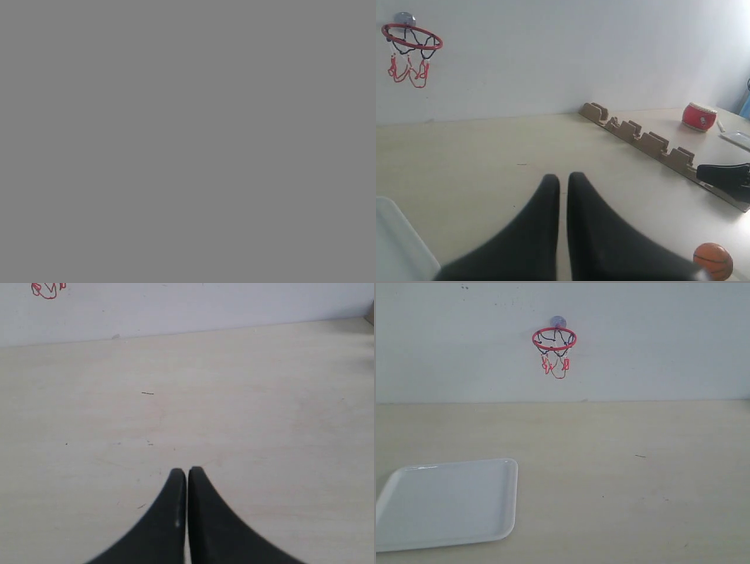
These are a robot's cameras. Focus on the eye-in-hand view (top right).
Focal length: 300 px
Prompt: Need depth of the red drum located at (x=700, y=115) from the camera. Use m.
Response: 1.330 m.

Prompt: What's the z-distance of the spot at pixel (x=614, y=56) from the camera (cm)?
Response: 108.3 cm.

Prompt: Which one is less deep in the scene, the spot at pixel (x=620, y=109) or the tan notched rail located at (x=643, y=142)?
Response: The tan notched rail located at (x=643, y=142).

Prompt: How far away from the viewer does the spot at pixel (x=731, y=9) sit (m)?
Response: 1.509 m.

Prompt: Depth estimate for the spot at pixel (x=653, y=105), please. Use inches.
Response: 57.7 in.

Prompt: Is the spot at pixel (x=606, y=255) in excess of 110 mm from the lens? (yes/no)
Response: No.

